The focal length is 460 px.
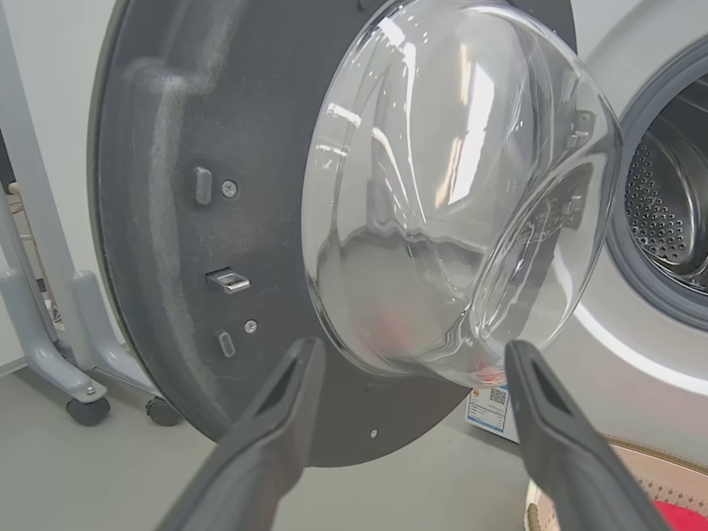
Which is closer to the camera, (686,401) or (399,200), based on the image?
(399,200)

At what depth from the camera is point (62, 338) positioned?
84.8 cm

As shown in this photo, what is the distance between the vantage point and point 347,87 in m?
0.237

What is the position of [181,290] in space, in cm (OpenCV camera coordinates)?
(-7.1, 1.1, 20.3)

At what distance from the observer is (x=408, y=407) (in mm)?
353

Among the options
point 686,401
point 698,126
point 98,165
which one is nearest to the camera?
point 98,165

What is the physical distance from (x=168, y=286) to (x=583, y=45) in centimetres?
46.9

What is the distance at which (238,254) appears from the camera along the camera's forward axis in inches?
8.59

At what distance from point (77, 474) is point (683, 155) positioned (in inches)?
42.02

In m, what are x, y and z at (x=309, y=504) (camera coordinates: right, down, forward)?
(-0.060, 0.329, 0.608)

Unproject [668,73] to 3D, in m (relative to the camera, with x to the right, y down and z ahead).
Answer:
(0.312, -0.194, 0.425)

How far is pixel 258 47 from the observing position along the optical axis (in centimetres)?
20.6

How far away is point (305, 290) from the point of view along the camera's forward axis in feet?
0.836

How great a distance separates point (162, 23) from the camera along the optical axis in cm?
19.4

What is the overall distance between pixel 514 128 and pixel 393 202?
0.296 ft

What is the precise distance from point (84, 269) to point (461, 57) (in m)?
0.742

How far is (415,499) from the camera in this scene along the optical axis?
605 millimetres

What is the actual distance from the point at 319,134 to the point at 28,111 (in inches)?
26.20

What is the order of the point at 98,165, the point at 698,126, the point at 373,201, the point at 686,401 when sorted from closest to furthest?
the point at 98,165
the point at 373,201
the point at 686,401
the point at 698,126

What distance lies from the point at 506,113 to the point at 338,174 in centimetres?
10.6

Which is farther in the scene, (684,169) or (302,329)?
(684,169)

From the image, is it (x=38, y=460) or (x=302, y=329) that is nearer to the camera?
(x=302, y=329)

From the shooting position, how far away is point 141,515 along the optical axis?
0.604 metres
